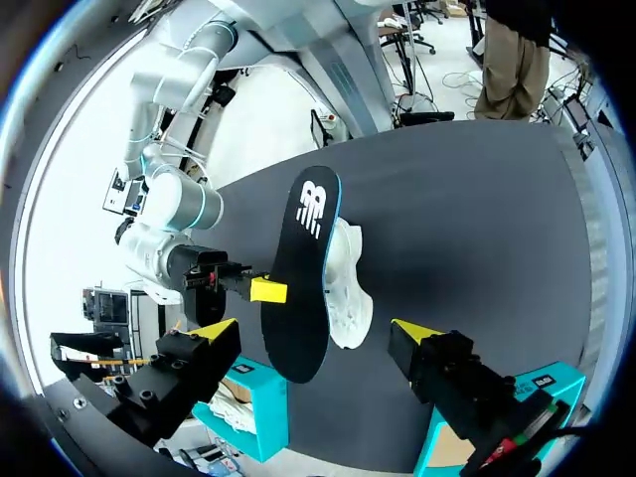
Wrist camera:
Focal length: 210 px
Q1. Please tell me the depth of point [482, 337] as seen from the camera.
A) 1013 mm
B) 558 mm
C) 307 mm
A1. C) 307 mm

Q2. Judging from the image, how far is point [186, 141] from point [253, 384]?
A) 1955 mm
B) 3894 mm
A2. B) 3894 mm

Q3. Order point [186, 141] and point [236, 244] by distance to the camera: which is closest?
A) point [236, 244]
B) point [186, 141]
A3. A) point [236, 244]

Q4. How much further away from here is point [287, 70] than point [211, 194]?
A) 174 mm
B) 49 mm
C) 93 mm
A4. A) 174 mm

Q5. So how far away from us is point [218, 403] in this picture?
A) 494 mm
B) 266 mm
C) 1700 mm
D) 917 mm
A5. A) 494 mm

Q6. Estimate the distance from the camera to point [253, 384].
A) 1194 mm
B) 2016 mm
C) 707 mm
D) 419 mm
A6. D) 419 mm

Q7. how far apart point [287, 70] and point [211, 194]
A) 578 mm
B) 326 mm
A7. A) 578 mm

